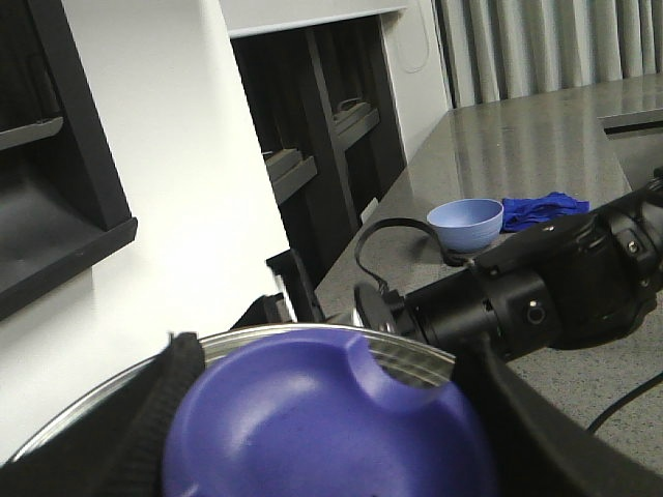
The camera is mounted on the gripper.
**Question:** Let me check the distance from the spot at pixel <254, 144> to the spot at pixel <474, 42>. Report lengths in inches. No need to be exact. Say it as you would aloud.
**Answer:** seventy-two inches

**Question:** Let me check the distance from the spot at pixel <498, 24> to the spot at pixel <296, 477>. Report lengths in inches. No need to be exact. Say it as you would aloud.
**Answer:** ninety-eight inches

**Question:** Let me check the distance from the spot at pixel <77, 257> to the spot at pixel <396, 326>. Report lengths in inches. No need to be exact. Say it as you would aloud.
**Answer:** twelve inches

